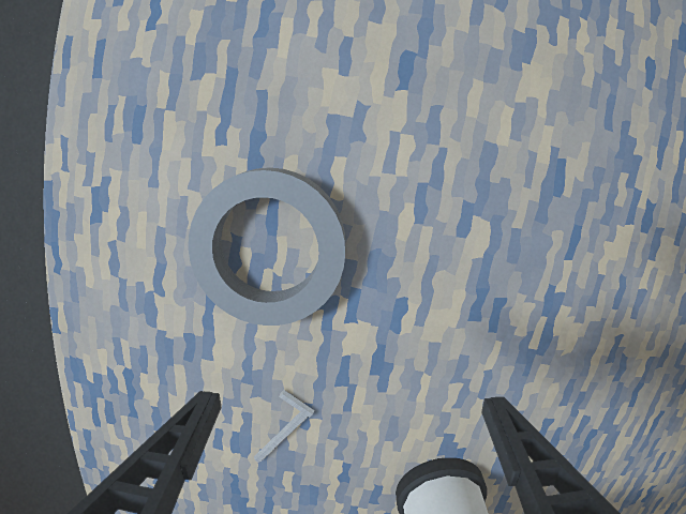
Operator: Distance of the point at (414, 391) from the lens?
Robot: 35.8 cm
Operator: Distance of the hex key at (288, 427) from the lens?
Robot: 36.2 cm
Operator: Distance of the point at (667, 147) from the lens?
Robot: 29.4 cm
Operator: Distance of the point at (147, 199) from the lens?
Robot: 31.6 cm
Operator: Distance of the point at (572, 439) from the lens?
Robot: 37.5 cm
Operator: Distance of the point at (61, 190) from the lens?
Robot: 31.4 cm
